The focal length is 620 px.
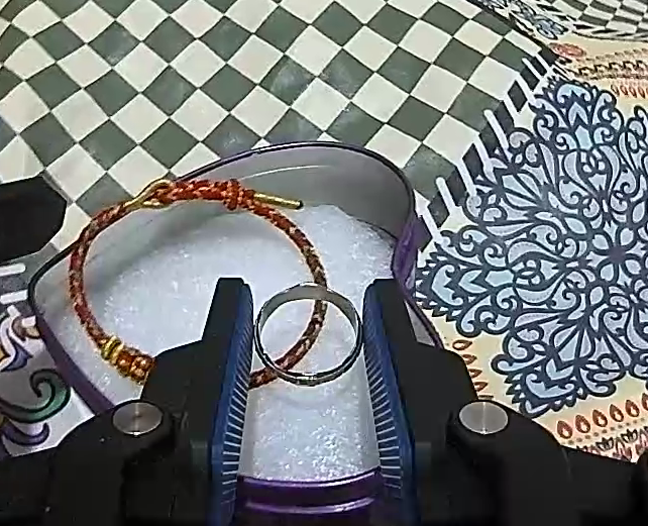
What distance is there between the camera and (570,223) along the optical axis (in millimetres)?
198

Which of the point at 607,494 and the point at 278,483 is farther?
the point at 278,483

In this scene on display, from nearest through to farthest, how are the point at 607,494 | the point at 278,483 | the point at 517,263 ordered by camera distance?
the point at 607,494 → the point at 278,483 → the point at 517,263

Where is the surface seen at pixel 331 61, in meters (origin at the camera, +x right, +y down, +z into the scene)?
(0.003, -0.071, 0.213)

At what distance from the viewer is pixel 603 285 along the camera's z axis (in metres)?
0.190

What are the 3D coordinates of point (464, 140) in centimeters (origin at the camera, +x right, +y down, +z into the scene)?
(4.8, -4.0, 20.3)

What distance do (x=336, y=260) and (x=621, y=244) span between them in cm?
10.4

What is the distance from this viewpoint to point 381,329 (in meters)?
0.107

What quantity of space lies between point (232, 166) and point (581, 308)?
4.55 inches

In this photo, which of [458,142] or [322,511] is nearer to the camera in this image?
[322,511]

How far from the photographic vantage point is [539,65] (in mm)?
215

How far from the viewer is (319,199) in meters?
0.168

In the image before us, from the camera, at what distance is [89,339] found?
13.5 cm

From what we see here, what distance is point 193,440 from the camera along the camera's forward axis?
8.2 centimetres

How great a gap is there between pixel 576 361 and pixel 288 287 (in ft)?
0.284

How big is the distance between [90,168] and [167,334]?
0.265 feet

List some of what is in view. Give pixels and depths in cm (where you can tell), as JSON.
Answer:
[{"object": "silver ring", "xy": [304, 336]}, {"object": "bedspread", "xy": [571, 207], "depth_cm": 19.9}, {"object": "bracelet", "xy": [197, 276]}, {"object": "tin", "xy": [318, 495], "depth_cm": 11.1}]

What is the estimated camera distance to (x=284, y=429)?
122 millimetres
